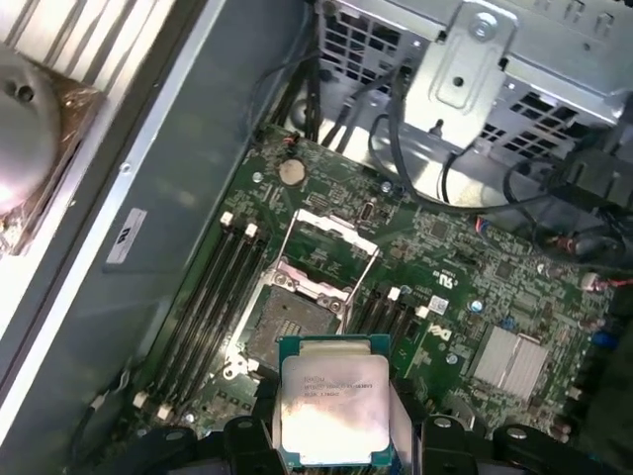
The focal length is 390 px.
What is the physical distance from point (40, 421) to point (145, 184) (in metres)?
0.130

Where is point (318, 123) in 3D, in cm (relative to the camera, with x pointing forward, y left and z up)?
(32.2, -0.4, 9.7)

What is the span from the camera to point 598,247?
0.299 meters

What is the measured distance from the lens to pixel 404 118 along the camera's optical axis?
0.749 ft

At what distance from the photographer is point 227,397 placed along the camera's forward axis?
0.973ft

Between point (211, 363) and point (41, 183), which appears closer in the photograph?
point (211, 363)

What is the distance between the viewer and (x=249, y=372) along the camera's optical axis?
294 millimetres

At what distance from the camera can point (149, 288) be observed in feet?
0.830

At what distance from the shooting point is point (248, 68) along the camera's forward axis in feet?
0.799

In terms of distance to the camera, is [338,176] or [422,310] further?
[338,176]

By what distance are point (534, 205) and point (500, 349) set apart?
113mm

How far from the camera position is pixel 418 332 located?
270mm

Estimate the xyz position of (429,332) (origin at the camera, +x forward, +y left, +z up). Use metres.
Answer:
(0.298, -0.088, -0.069)

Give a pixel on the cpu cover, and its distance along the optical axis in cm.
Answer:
(334, 250), 30.4 cm

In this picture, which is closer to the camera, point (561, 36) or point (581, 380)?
point (561, 36)

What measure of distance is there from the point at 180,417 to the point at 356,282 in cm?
16.5

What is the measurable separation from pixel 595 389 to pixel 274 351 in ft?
0.797

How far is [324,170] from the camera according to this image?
1.014 feet
